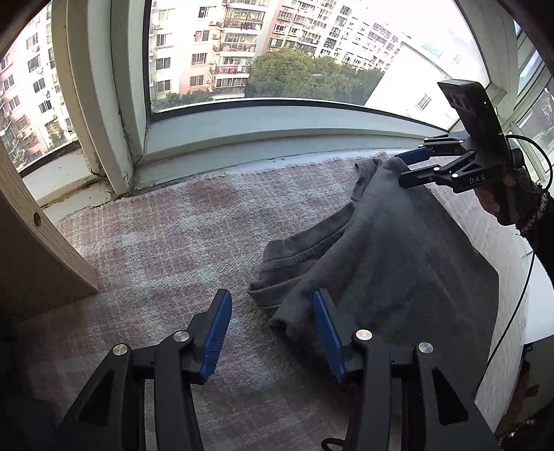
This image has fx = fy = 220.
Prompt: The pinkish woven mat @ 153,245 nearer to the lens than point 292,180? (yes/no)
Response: Yes

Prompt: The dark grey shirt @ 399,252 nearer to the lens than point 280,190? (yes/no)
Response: Yes

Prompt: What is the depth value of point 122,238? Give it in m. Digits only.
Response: 0.136

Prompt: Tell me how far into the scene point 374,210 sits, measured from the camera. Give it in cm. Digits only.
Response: 17.6

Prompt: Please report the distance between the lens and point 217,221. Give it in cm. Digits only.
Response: 16.4

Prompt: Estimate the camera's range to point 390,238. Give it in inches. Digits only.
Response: 6.5

